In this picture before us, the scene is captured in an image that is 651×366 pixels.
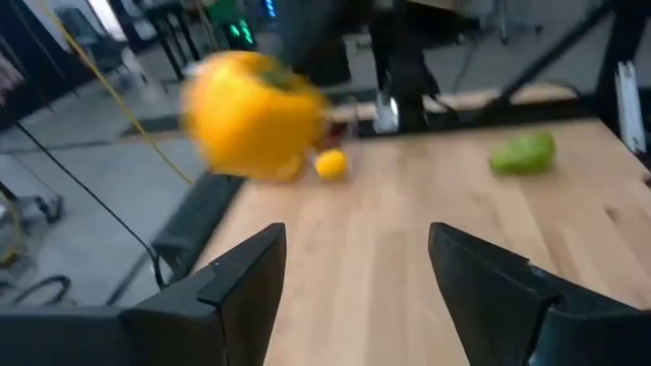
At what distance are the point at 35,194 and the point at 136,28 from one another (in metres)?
3.083

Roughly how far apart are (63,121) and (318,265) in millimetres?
5206

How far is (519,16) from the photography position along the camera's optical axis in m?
3.635

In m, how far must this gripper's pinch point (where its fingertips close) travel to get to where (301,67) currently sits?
0.135

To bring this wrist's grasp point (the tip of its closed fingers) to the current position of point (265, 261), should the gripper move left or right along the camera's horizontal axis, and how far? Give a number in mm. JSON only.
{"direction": "left", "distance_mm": 26}

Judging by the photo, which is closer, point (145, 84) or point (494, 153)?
point (494, 153)

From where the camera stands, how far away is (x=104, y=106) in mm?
4441

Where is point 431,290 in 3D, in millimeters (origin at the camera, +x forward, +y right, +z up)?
(434, 137, -137)

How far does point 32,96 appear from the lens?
14.216 feet

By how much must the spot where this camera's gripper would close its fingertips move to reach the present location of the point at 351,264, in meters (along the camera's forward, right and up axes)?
(0.385, 0.025, -0.098)

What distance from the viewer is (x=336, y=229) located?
0.559 meters

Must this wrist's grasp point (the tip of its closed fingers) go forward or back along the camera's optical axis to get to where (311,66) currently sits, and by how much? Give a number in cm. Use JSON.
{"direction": "forward", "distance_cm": 10.0}

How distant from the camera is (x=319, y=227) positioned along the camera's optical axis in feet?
1.875

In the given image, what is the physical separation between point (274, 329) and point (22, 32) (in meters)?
5.854

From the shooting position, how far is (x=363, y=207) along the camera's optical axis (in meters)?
0.586

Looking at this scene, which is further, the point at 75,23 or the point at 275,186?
the point at 75,23

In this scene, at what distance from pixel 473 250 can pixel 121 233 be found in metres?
2.499

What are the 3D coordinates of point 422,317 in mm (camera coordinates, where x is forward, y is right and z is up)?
(408, 118, -163)

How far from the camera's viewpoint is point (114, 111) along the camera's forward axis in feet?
13.780

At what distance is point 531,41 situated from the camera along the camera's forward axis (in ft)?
11.101

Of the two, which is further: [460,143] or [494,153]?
[460,143]

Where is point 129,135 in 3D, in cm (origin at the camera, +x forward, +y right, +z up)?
(345.0, -208.9, 53.6)

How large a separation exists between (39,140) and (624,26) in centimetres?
518.4

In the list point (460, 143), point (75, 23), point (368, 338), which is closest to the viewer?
point (368, 338)

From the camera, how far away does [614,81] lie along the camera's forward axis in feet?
1.969

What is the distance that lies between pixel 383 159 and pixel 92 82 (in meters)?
5.941

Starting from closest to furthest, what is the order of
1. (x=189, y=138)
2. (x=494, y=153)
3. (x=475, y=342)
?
(x=475, y=342) → (x=494, y=153) → (x=189, y=138)
